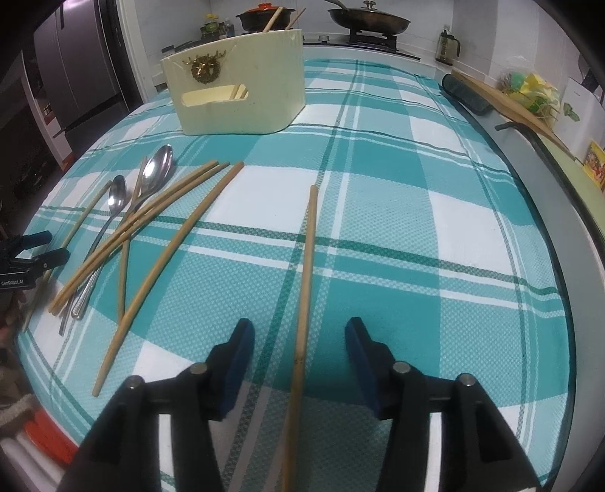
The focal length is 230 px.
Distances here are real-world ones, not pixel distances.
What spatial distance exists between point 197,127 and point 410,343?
324mm

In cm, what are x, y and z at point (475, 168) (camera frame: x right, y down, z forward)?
(21.0, -11.1, 20.0)

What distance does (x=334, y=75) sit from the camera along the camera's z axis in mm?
402

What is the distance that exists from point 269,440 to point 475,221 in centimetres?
21.9

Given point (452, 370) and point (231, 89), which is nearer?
point (452, 370)

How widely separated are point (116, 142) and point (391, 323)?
1.753ft

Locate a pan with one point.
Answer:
(368,17)

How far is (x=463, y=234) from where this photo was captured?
0.151m

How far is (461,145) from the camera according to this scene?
22.9cm

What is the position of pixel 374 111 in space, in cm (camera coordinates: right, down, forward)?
(11.0, -21.8, 27.3)

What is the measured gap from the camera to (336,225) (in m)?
0.160

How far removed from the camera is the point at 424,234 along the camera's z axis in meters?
0.152

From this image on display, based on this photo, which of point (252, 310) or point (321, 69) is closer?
point (252, 310)

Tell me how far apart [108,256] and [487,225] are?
34.0 cm

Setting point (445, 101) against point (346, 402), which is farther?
point (445, 101)

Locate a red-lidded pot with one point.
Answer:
[264, 14]

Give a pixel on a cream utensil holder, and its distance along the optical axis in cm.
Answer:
[242,91], 20.1 cm

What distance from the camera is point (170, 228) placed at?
0.553ft

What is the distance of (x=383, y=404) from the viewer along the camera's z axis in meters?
0.063

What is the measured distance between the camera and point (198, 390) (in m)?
0.065
